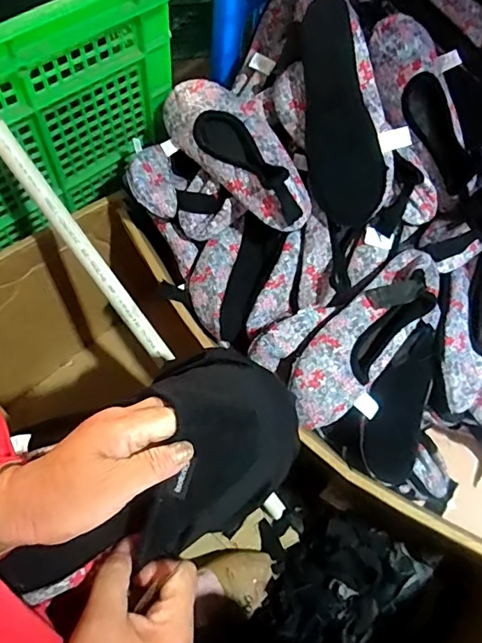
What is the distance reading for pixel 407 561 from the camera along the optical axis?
69.9 centimetres

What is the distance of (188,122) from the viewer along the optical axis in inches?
24.47

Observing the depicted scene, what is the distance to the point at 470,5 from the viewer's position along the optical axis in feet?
2.463

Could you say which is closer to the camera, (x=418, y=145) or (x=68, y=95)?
(x=68, y=95)

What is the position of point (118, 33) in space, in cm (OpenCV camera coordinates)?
(-14.2, -33.3, 56.7)

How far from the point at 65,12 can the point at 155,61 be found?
155 mm

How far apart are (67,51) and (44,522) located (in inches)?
19.22

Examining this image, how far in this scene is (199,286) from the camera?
0.637 metres

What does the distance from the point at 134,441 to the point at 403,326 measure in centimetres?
38.2

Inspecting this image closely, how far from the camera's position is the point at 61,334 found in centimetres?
79.9

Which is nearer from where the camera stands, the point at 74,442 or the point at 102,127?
the point at 74,442

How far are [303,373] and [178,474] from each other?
264 millimetres

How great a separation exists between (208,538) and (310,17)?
2.422 feet

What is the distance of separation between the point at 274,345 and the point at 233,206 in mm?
187

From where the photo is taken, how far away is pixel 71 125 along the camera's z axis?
623 millimetres

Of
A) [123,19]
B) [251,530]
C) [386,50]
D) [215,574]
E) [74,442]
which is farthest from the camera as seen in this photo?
[251,530]

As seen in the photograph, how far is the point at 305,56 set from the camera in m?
0.625

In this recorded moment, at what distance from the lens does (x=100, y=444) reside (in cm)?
31.5

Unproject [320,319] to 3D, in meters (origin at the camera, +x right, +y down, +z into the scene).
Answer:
(0.099, -0.003, 0.625)

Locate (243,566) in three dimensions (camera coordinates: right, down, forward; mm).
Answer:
(4, 349, 719)

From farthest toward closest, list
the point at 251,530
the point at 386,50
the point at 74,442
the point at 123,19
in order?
the point at 251,530
the point at 386,50
the point at 123,19
the point at 74,442

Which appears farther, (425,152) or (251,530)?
(251,530)

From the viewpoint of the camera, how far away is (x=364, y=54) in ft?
1.891
